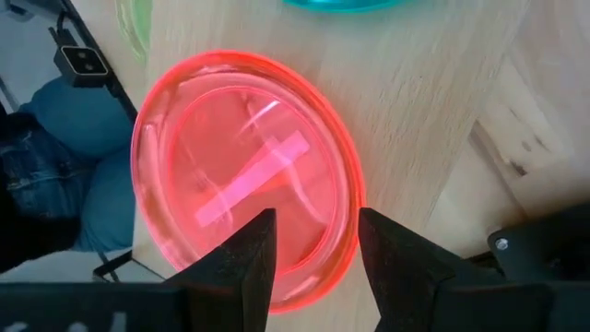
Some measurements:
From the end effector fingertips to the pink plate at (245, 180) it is 87mm.
